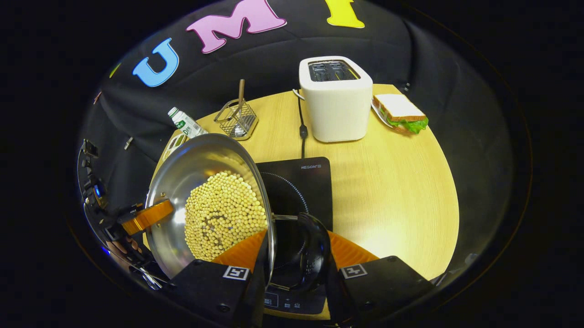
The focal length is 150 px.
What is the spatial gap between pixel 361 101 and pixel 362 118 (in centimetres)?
4.4

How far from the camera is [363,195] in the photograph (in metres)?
0.239

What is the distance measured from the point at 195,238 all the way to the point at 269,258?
17.3cm

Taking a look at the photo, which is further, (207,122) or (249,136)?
(207,122)

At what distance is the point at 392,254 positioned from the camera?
163mm

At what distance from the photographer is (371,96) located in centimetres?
19.4

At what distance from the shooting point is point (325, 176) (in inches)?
9.17

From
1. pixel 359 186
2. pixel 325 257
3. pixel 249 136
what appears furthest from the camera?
pixel 249 136

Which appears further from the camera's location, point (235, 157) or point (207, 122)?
point (207, 122)

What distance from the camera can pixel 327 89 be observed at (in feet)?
0.616

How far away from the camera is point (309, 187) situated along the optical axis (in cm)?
23.3

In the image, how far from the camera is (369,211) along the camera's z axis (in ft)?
0.722

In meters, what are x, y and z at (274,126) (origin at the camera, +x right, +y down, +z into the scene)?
(-0.052, -0.134, 0.411)

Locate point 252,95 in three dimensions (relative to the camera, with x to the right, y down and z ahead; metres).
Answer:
(-0.205, -0.412, 0.646)

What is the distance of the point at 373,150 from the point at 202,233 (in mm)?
362

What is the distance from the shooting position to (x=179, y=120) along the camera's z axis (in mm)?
357

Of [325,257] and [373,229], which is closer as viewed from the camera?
[325,257]

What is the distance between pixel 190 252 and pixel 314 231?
226 millimetres

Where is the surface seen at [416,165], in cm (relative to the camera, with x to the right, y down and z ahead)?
(25.6, -0.4, 22.5)

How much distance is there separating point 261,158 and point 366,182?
0.255m

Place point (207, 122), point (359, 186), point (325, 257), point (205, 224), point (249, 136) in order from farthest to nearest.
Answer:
1. point (207, 122)
2. point (249, 136)
3. point (359, 186)
4. point (205, 224)
5. point (325, 257)

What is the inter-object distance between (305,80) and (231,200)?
24.0cm

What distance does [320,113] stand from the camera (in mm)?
237
